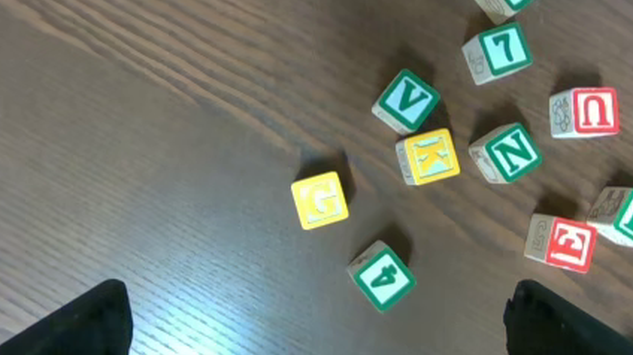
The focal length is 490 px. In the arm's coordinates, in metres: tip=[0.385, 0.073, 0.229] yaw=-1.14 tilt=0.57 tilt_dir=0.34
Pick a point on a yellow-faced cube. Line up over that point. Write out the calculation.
Yellow-faced cube: pixel (317, 194)
Spot straight below the gripper: (293, 225)
Error right in the image ≈ 0.014 m
Error up in the image ≈ 0.021 m
Image right, in the arm's axes = (cos(yaw), sin(yaw)) = (cos(-1.14), sin(-1.14)) = (0.418, -0.909)
Image up, in the arm's axes = (-sin(yaw), cos(yaw)) = (0.909, 0.418)
Move = error right × image right + error up × image up = 0.014 × (0.418, -0.909) + 0.021 × (0.909, 0.418) = (0.025, -0.004) m
New position = tip + move = (0.385, 0.073) + (0.025, -0.004) = (0.410, 0.069) m
Length of the move = √(0.025² + (-0.004)²) = 0.025 m
Lined up before the move (within 0.02 m)? 0.025 ≥ 0.02, so no
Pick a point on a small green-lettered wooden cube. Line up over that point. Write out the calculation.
Small green-lettered wooden cube: pixel (382, 278)
Spot straight below the gripper: (293, 225)
Error right in the image ≈ 0.056 m
Error up in the image ≈ -0.030 m
Image right, in the arm's axes = (cos(yaw), sin(yaw)) = (cos(-1.14), sin(-1.14)) = (0.418, -0.909)
Image up, in the arm's axes = (-sin(yaw), cos(yaw)) = (0.909, 0.418)
Move = error right × image right + error up × image up = 0.056 × (0.418, -0.909) + (-0.030) × (0.909, 0.418) = (-0.004, -0.063) m
New position = tip + move = (0.385, 0.073) + (-0.004, -0.063) = (0.381, 0.010) m
Length of the move = √((-0.004)² + (-0.063)²) = 0.063 m
Lined up before the move (within 0.02 m)? 0.063 ≥ 0.02, so no
